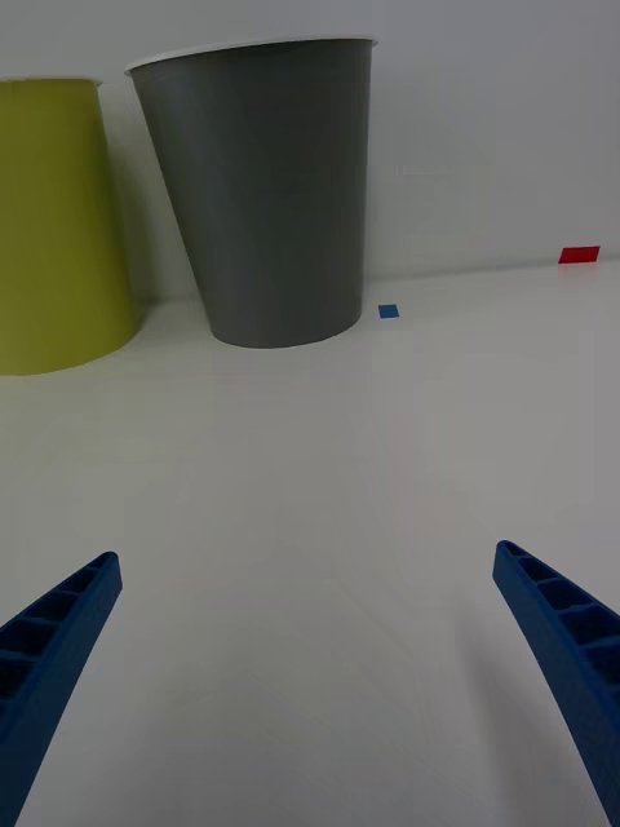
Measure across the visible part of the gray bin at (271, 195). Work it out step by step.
Real size ≈ 22.8 cm
Edges: (250, 42), (266, 348)
Size in the image = sqrt((266 - 250)^2 + (348 - 42)^2) = 306 px
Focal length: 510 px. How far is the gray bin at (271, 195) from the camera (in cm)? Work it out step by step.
Depth = focal length * real size / size in the image = 510 * 22.8 / 306 = 38.0 cm
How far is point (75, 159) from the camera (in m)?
0.408
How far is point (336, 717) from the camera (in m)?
0.180
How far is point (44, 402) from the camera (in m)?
0.420
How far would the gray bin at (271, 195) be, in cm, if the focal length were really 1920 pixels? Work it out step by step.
Depth = focal length * real size / size in the image = 1920 * 22.8 / 306 = 143.1 cm
